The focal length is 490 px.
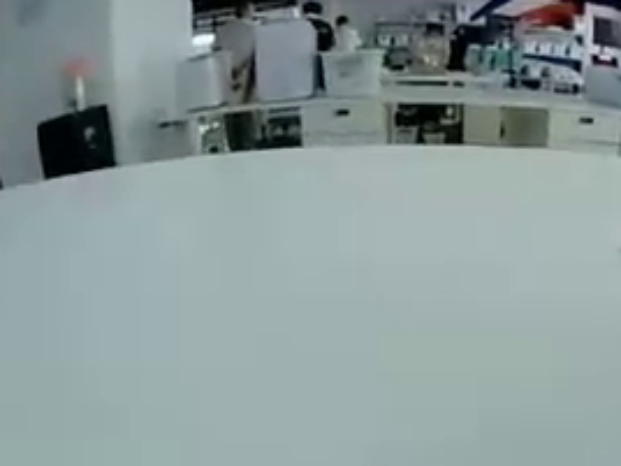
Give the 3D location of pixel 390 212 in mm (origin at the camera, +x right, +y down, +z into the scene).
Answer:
(97, -26, 598)

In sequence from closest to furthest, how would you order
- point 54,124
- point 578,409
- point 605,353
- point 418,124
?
point 578,409 → point 605,353 → point 54,124 → point 418,124

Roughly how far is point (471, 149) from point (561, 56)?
5419mm

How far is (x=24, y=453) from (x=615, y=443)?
35.6 centimetres

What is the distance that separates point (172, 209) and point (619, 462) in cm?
66.0

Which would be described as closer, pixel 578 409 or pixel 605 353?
pixel 578 409

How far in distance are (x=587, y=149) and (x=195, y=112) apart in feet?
6.391

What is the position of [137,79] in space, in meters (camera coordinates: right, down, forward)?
(-0.956, -0.840, 2.457)

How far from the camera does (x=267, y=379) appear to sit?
0.303 meters

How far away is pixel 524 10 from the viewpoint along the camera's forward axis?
576.8 centimetres

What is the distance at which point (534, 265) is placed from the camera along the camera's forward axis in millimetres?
420

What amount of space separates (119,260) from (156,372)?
26.1 cm

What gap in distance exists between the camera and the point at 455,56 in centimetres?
572.5

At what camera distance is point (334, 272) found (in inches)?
17.48

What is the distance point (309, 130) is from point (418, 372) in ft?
6.991

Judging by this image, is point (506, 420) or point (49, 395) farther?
point (49, 395)

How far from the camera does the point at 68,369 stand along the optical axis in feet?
1.118

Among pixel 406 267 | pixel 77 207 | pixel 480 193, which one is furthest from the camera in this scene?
pixel 77 207

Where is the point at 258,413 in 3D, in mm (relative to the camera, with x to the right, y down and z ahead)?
(-33, 102, 271)

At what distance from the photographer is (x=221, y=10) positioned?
18.706 ft

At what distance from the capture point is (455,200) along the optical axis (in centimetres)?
62.8

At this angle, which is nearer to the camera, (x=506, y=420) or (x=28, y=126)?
(x=506, y=420)

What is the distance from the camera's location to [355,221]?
1.877 ft
